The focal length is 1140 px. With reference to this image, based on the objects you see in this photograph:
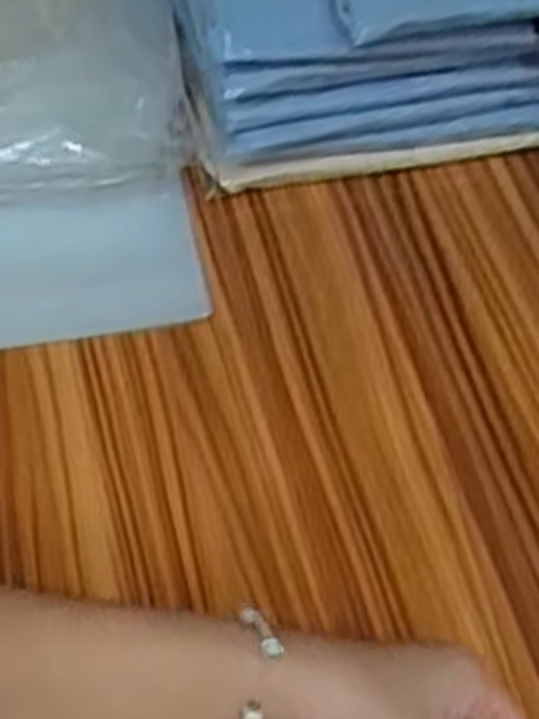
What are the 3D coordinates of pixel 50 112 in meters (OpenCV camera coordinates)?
(-0.122, -0.136, 0.635)

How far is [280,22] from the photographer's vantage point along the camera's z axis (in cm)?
60.0

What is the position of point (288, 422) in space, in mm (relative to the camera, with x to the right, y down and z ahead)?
(9, 34, 606)

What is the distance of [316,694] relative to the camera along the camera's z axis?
41.0 centimetres

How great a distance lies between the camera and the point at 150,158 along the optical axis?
2.113ft

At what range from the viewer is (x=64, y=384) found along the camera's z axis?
23.57 inches

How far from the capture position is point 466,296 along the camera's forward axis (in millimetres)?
647

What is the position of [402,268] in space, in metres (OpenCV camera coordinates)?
(0.072, -0.050, 0.657)

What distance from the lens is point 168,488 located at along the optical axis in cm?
58.9

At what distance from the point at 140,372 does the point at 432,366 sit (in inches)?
6.13

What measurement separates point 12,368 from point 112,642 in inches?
9.89

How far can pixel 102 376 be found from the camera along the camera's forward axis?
602 millimetres

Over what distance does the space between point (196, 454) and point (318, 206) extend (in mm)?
178

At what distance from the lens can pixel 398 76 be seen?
0.64m

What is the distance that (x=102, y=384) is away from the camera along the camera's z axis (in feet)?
1.97
